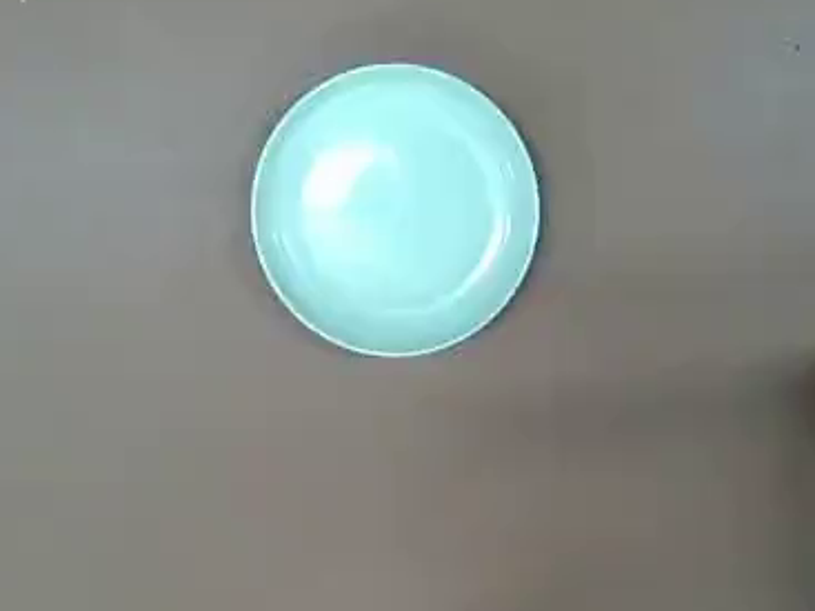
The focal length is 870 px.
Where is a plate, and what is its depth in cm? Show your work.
Location: (396, 207)
Edges: (395, 65), (395, 356)
Size in the image = 356 - 65 = 291 px
Real size ~ 19.9 cm
Depth = focal length * real size / size in the image = 870 * 19.9 / 291 = 59.5 cm
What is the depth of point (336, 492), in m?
0.664
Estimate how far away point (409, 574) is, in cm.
67.8
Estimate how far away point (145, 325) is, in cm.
63.8
